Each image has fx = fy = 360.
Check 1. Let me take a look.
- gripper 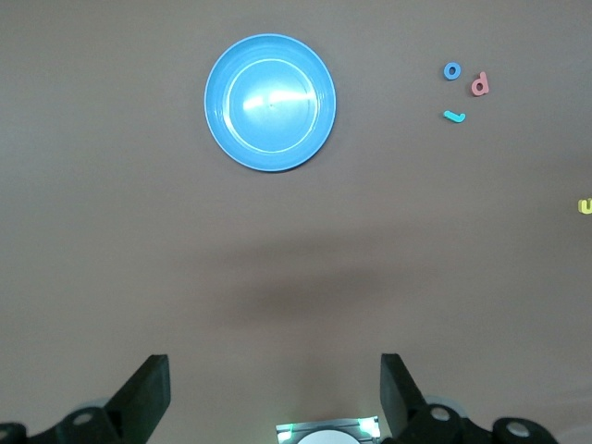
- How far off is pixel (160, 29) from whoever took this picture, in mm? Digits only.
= 538
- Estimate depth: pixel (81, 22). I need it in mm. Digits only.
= 537
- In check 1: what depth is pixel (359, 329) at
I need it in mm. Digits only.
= 633
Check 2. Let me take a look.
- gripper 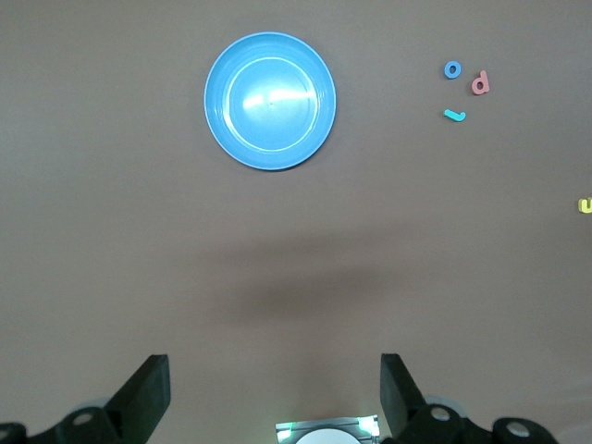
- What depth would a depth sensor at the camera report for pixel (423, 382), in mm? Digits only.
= 654
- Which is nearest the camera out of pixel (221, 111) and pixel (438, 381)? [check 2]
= pixel (221, 111)
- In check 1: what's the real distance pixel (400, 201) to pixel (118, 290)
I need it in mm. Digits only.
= 506
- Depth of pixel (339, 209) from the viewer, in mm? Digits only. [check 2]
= 590
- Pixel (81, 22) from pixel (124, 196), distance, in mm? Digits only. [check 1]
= 267
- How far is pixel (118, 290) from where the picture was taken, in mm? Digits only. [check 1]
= 621
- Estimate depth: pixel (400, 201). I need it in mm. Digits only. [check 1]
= 588
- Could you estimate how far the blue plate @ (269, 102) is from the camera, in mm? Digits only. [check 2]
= 553
